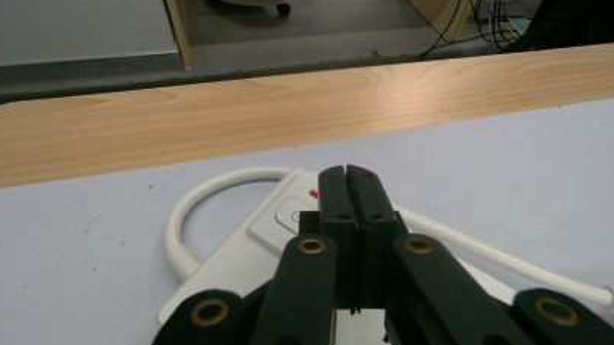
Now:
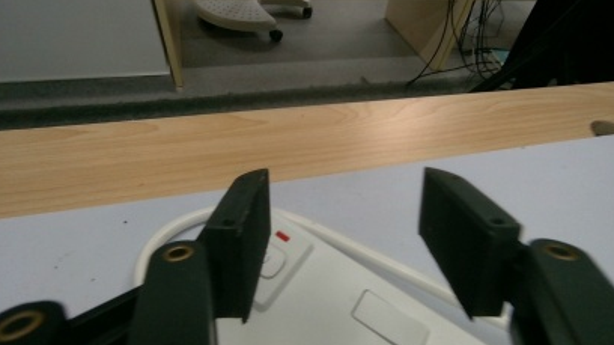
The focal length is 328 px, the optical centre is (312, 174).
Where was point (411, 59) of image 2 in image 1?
[424, 30]
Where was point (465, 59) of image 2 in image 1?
[481, 28]
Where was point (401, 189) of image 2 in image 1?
[432, 150]
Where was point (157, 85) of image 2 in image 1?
[165, 64]
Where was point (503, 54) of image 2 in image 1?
[521, 23]
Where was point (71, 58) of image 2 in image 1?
[79, 38]
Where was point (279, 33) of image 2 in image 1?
[286, 7]
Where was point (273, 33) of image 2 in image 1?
[280, 8]
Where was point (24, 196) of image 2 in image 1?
[48, 165]
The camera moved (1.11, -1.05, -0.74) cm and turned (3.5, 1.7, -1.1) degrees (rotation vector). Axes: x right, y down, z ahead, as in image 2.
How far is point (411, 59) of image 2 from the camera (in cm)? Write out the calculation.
Match in image 1: (424, 30)
Lens distortion: small
Corrected for the turn = (424, 30) rotated by (-3.5, -1.7, 1.1) degrees = (413, 57)
Shift in x = 413 - 411 = 2 px, too small to triangulate
Depth by eye ≈ 166.1 cm
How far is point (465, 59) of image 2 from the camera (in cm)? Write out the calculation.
Match in image 1: (481, 28)
Lens distortion: small
Corrected for the turn = (481, 28) rotated by (-3.5, -1.7, 1.1) degrees = (467, 56)
Shift in y = 56 - 59 = -3 px, too small to triangulate
Depth by eye ≈ 166.6 cm
